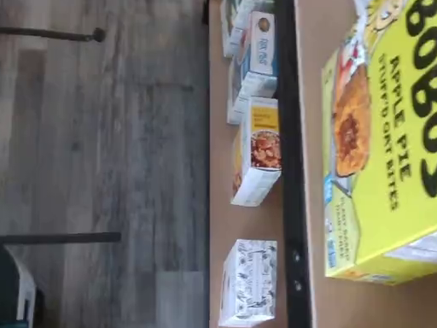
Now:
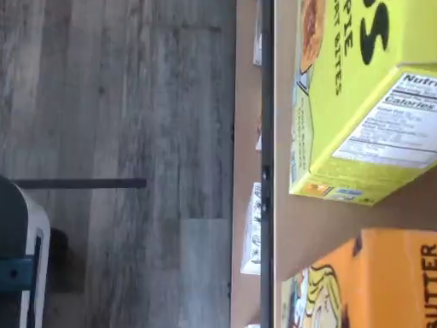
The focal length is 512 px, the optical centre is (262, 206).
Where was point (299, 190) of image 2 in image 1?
[336, 275]
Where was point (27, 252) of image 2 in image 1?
[18, 317]
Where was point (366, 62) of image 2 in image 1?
[430, 195]
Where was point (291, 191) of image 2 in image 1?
[328, 275]
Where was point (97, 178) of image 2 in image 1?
[71, 232]
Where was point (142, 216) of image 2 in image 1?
[118, 270]
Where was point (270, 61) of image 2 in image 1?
[294, 153]
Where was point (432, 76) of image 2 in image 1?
out of view
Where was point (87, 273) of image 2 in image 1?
out of view
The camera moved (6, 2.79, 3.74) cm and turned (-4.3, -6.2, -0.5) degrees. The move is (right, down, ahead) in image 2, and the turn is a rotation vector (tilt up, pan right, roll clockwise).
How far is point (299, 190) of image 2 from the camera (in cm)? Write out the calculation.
In image 1: (336, 275)
Lens distortion: small
Without the rotation = (336, 275) rotated by (4.3, 6.2, 0.5) degrees = (392, 238)
Disparity in x = 392 - 299 = 93 px
Pixels from centre = 392 - 262 = 130 px
Depth = (focal length * move right - pixels from centre * move ahead) / disparity = (512 * 6 - 130 * 3.74) / 93 = (3072 - 486.2) / 93 = 2585.8 / 93 = 27.8 cm
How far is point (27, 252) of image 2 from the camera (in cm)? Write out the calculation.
In image 1: (18, 317)
Lens distortion: small
Without the rotation = (18, 317) rotated by (4.3, 6.2, 0.5) degrees = (85, 272)
Disparity in x = 85 - 27 = 58 px
Pixels from centre = 85 - 262 = -177 px
Depth = (focal length * move right - pixels from centre * move ahead) / disparity = (512 * 6 - (-177) * 3.74) / 58 = (3072 - (-661.98)) / 58 = 3733.98 / 58 = 64.4 cm
